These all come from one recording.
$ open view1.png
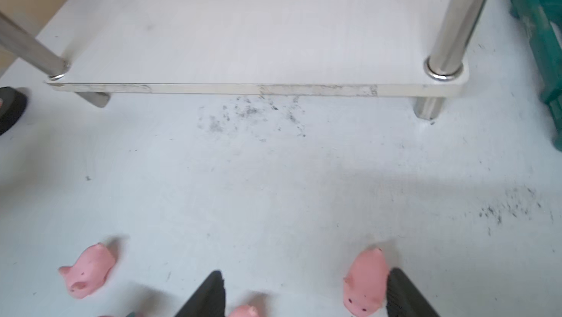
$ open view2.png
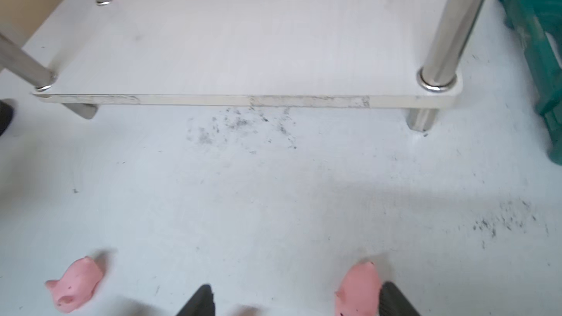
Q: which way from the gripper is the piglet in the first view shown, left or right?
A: left
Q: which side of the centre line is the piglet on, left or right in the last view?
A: left
